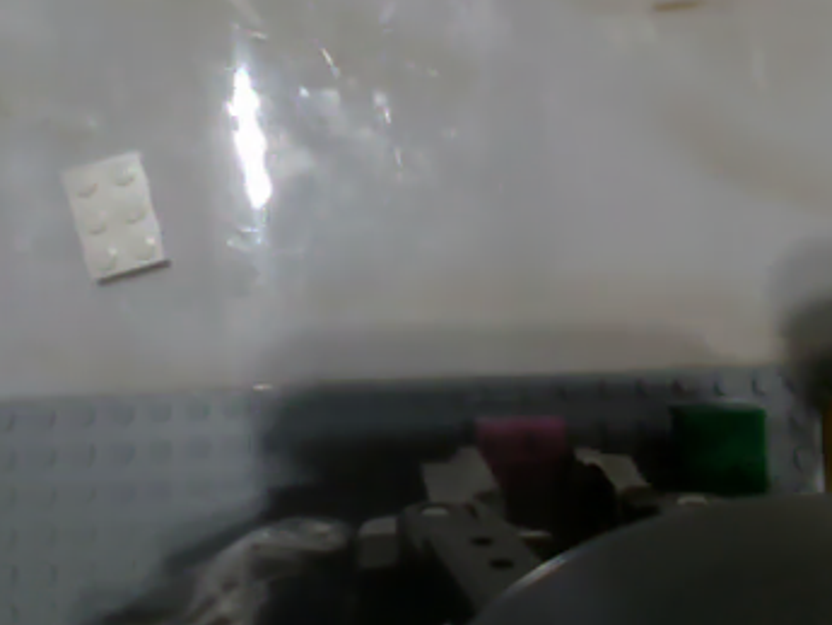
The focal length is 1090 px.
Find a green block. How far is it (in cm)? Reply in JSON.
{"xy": [717, 428], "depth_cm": 22.3}
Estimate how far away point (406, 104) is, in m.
0.236
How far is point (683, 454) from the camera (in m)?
0.227
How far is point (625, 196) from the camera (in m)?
0.237
